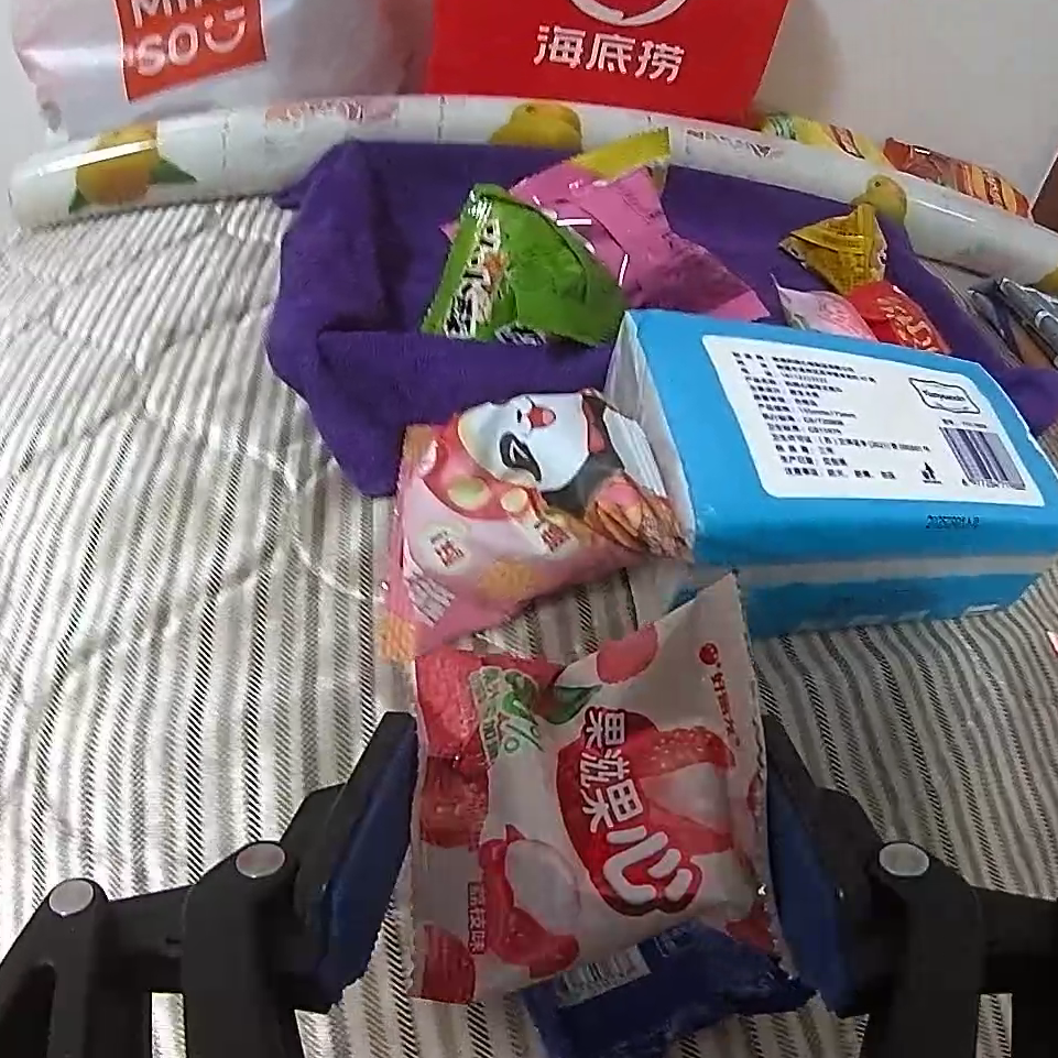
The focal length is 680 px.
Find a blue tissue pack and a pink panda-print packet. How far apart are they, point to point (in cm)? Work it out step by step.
Blue tissue pack: at (855, 464), depth ≈ 17.4 cm
Pink panda-print packet: at (513, 509), depth ≈ 16.7 cm
Offset in the image plane ≈ 9.3 cm
Depth offset = 17.4 − 16.7 = 0.7 cm
Straight-line distance = √(offset in the image plane² + depth offset²) = √(9.3² + 0.7²) = 9.3 cm
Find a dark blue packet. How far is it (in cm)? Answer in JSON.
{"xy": [647, 1015], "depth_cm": 11.9}
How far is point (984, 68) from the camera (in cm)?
45.4
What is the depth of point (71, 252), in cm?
27.3
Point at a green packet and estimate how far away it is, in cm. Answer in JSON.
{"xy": [525, 276], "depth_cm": 19.2}
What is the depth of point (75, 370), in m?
0.224
